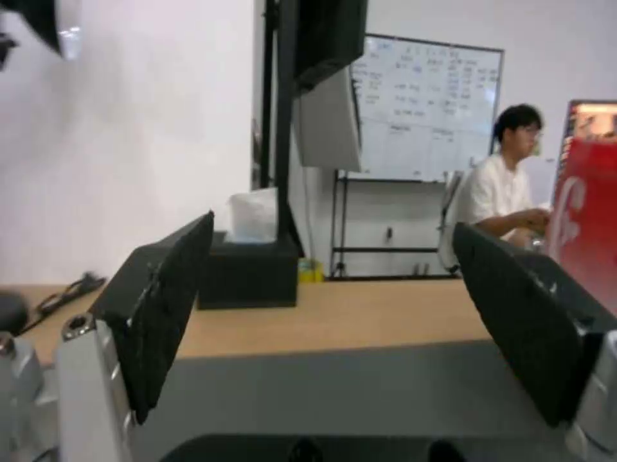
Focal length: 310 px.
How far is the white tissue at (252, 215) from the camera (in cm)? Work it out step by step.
Physical size ≈ 9.2 cm
Opposite edges: (231, 215), (277, 215)
Apparent size = 277 - 231 = 46 px
Distance from the camera = focal length × physical size / apparent size = 310 × 9.2 / 46 = 62.0 cm
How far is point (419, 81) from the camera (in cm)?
285.2
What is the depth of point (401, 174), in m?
2.99
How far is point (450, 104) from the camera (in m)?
2.97
